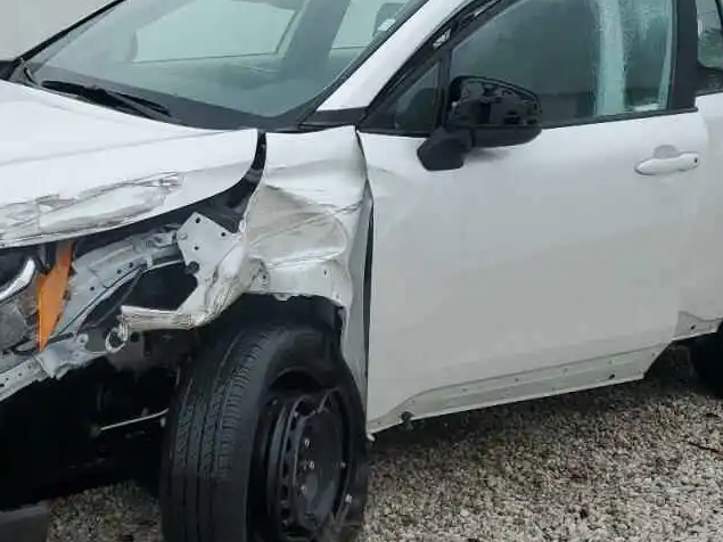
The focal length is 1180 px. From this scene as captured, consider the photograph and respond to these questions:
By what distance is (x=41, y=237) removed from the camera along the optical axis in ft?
8.16

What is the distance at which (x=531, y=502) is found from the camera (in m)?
3.86

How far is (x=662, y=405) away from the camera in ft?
16.0

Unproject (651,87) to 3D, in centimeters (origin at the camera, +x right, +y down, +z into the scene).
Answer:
(97, -62, 408)

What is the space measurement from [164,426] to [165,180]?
63cm

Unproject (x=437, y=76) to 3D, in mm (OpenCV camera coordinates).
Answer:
(212, -548, 3374)

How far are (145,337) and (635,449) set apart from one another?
223 centimetres

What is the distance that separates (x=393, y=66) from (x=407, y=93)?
0.28 feet

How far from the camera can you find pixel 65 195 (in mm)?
2541

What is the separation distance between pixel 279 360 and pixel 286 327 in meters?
0.12

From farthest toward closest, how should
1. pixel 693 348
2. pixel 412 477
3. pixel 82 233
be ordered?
pixel 693 348 > pixel 412 477 > pixel 82 233

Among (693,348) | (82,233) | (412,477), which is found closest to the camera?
(82,233)

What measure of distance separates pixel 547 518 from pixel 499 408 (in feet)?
2.92

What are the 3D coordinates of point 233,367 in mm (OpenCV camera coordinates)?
(-309, 233, 2842)

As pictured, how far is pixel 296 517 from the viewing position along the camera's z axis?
2938 mm

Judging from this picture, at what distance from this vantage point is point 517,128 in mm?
3297

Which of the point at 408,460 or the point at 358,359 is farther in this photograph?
the point at 408,460

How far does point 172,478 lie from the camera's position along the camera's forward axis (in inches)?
109

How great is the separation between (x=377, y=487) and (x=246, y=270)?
48.3 inches

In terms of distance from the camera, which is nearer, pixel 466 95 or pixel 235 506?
pixel 235 506

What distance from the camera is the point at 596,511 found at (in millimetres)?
3854

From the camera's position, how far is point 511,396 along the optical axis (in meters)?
3.78

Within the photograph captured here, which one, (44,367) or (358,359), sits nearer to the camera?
(44,367)
